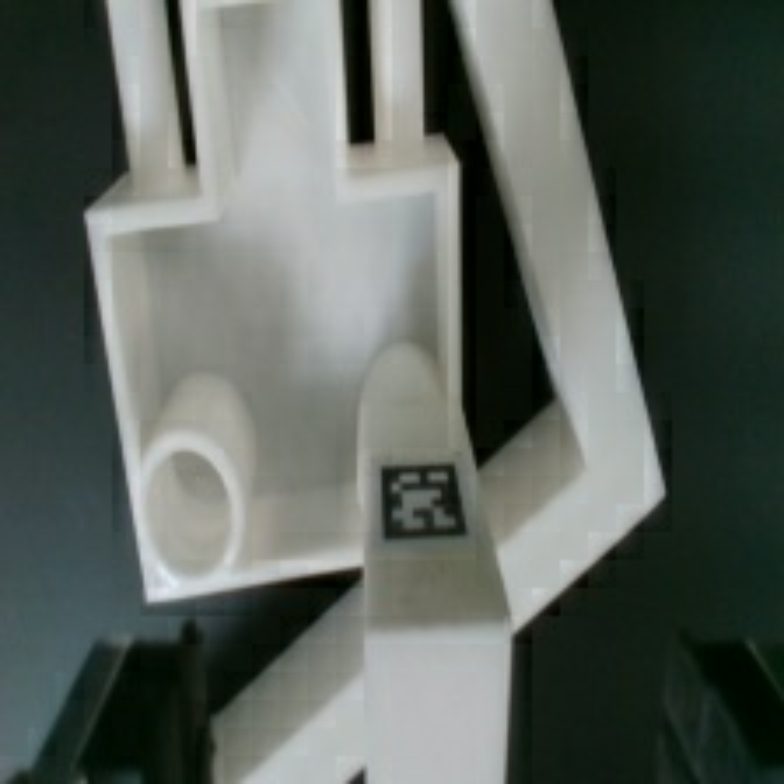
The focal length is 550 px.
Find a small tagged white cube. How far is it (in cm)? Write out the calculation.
Pixel: (435, 614)
Opposite edges: (365, 617), (509, 617)
Apparent size = 509 - 365 = 144 px
Real size ~ 3.0 cm
Distance from the camera = focal length * real size / apparent size = 550 * 3.0 / 144 = 11.5 cm
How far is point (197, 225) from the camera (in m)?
0.178
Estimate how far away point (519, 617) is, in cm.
18.8
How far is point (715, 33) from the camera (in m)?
0.179
